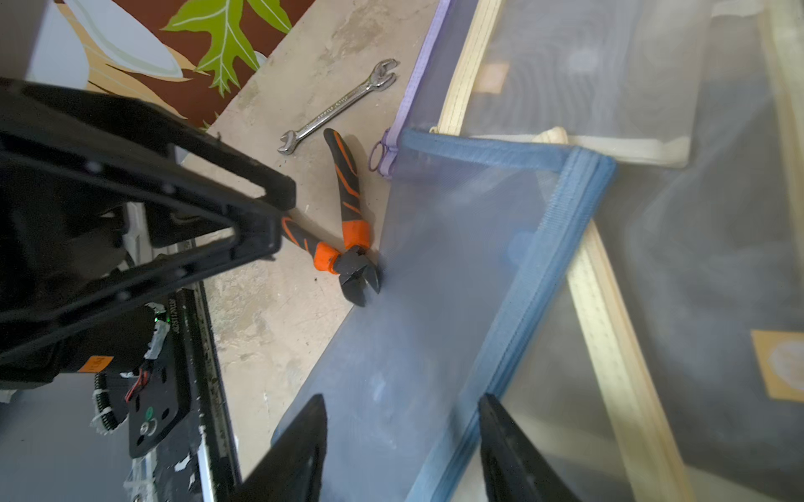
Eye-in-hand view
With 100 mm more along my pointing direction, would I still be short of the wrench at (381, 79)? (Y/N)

Y.

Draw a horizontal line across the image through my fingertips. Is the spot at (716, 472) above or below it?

Below.

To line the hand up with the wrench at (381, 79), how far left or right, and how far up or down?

21 mm left, 104 mm up.

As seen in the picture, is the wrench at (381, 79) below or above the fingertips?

Above.

